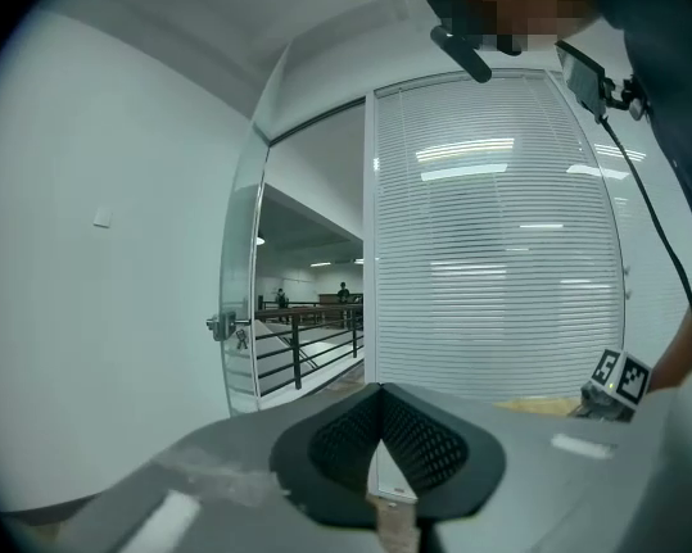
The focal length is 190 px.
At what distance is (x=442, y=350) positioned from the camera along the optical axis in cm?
68.2

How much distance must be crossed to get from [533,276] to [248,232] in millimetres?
1608

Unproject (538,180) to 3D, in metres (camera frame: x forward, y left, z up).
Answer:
(0.537, -0.799, 0.427)

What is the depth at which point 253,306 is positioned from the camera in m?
1.334

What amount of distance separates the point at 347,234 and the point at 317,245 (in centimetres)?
220.1

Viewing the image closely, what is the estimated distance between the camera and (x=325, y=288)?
16.432 ft

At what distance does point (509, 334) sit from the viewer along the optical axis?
0.570 m

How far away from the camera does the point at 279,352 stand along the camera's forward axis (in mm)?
1818

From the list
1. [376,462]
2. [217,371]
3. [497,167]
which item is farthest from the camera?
[217,371]

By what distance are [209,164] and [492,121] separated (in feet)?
5.475

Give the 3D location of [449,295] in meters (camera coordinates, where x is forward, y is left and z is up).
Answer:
(0.693, -0.409, -0.076)

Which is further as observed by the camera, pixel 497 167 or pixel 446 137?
pixel 446 137

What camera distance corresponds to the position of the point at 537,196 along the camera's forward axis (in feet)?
1.780

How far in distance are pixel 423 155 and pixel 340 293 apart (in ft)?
13.541

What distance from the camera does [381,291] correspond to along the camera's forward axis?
0.818 metres

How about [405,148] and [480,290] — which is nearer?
[480,290]

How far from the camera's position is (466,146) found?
2.283ft

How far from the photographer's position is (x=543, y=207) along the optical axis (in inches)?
20.83

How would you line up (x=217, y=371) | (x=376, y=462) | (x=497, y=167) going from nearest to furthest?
(x=497, y=167) < (x=376, y=462) < (x=217, y=371)

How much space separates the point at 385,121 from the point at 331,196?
1.712m

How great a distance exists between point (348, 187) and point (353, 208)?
0.335m

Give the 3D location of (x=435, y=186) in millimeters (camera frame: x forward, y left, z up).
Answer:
(753, -386, 403)

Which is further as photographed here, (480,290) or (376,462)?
(376,462)
